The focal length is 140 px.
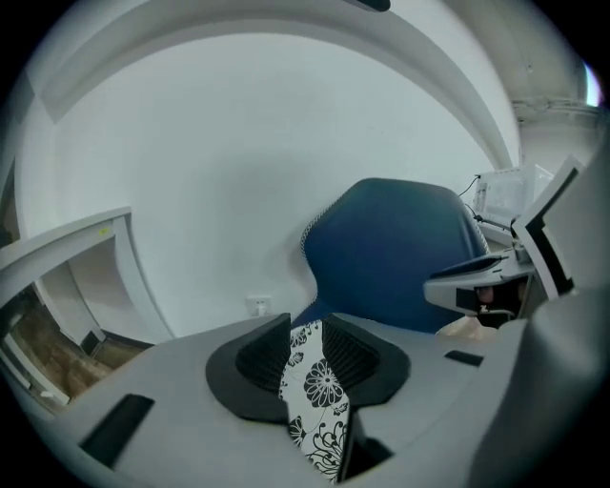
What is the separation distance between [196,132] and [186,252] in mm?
374

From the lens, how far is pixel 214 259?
0.43m

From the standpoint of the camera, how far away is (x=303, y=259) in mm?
494

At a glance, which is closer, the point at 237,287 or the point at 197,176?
the point at 197,176

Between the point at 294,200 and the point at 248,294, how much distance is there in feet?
1.21

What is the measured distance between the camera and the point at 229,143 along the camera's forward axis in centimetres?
32.6

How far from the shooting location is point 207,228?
39.0 cm

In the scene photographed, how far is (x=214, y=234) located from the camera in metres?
0.40

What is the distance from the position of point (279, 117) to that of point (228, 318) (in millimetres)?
736

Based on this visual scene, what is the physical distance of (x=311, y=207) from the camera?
43.9 centimetres

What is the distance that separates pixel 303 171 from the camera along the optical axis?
397 millimetres

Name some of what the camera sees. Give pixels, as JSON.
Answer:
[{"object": "fabric", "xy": [315, 401]}]

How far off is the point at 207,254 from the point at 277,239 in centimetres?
23.9

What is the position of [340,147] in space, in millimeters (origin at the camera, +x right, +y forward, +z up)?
(108, 393, 299)

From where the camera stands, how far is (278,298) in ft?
1.72

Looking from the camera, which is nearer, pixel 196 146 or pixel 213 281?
pixel 196 146

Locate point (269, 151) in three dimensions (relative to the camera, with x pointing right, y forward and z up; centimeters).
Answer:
(-10.4, 35.8, 26.0)
